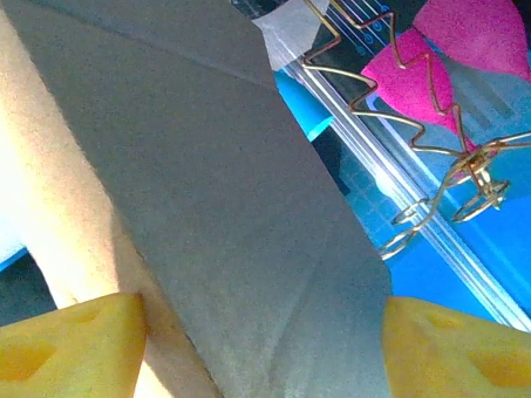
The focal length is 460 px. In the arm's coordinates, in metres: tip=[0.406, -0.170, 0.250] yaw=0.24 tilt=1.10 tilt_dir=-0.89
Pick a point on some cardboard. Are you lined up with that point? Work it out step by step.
Cardboard: at (155, 171)
Where the gripper would land if lowered vertically: (123, 143)
Error right in the image ≈ 0.000 m
Error up in the image ≈ -0.009 m
Image right, in the arm's axes = (cos(yaw), sin(yaw)) = (cos(0.24), sin(0.24)) = (0.971, 0.238)
Image up, in the arm's axes = (-sin(yaw), cos(yaw)) = (-0.238, 0.971)
Move = error right · image right + error up · image up = 0.000 · (0.971, 0.238) + (-0.009) · (-0.238, 0.971) = (0.002, -0.009) m
Goal = tip + move = (0.406, -0.170) + (0.002, -0.009) = (0.408, -0.179) m
Length of the move = √(0.002² + (-0.009)²) = 0.009 m
Lined up (within 0.02 m)? 0.009 < 0.02, so yes
